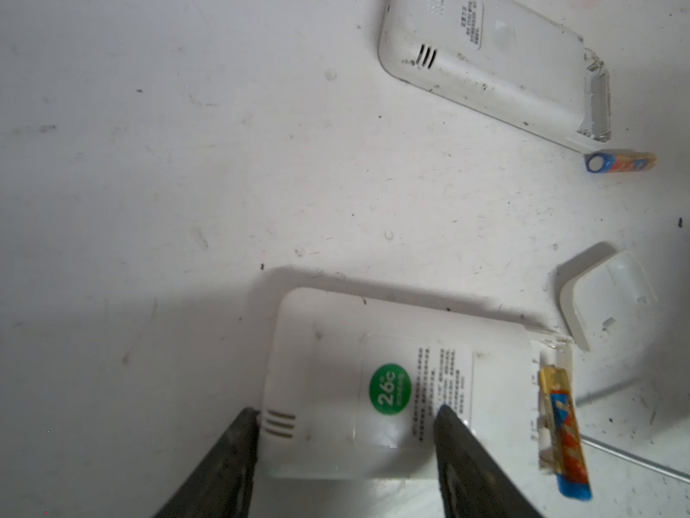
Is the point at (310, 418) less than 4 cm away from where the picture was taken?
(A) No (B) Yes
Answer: (A) No
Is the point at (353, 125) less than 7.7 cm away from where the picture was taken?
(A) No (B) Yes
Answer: (A) No
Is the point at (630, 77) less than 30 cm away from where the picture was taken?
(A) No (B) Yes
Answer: (B) Yes
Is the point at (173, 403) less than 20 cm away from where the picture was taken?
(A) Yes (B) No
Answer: (A) Yes
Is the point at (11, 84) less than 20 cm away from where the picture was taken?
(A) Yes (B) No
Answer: (A) Yes
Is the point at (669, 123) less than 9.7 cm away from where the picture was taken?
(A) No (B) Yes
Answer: (A) No
